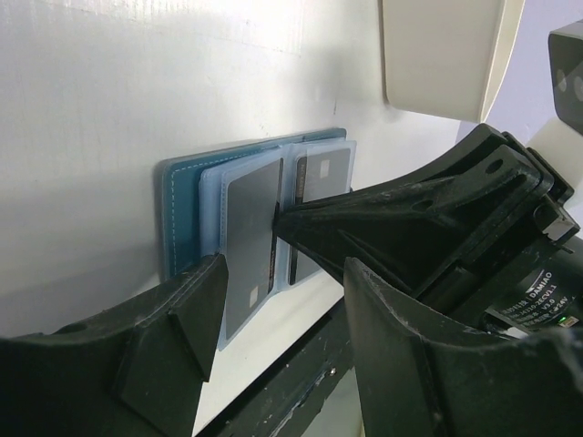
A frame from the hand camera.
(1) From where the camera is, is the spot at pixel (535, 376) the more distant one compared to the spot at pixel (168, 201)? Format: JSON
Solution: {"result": false}
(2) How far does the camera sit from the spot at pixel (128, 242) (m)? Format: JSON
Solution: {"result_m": 0.134}
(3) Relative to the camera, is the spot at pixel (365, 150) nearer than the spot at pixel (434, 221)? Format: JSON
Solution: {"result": false}
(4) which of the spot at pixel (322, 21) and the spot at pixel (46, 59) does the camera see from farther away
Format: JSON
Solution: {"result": "spot at pixel (322, 21)"}
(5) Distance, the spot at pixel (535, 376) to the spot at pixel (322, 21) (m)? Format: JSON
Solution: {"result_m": 0.208}
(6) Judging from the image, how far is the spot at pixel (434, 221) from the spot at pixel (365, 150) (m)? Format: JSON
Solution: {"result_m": 0.152}
